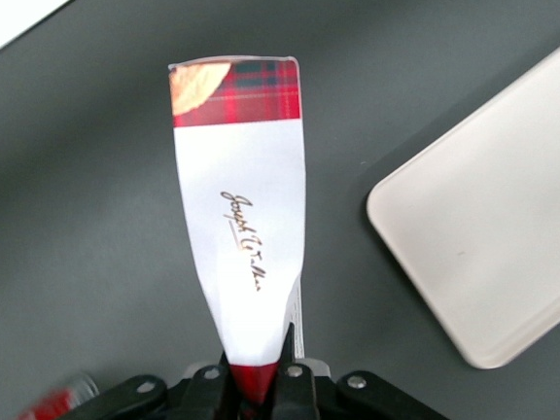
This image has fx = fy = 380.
Checking: how far is point (175, 261) from my camera right now? [mm] Roughly is fine. -> around 412 mm
Estimate the distance from the camera to point (16, 397). [mm] Roughly is fine. -> around 403 mm
Along the viewing direction, how far away is the red cookie box located at (241, 222)? [mm] Roughly is fine. -> around 115 mm
In three-dimensional space, how far apart are point (474, 341) and the red cookie box located at (241, 222)? [mm] Roughly is fine. -> around 422 mm
point (482, 401) further than 680 mm from cam -> no
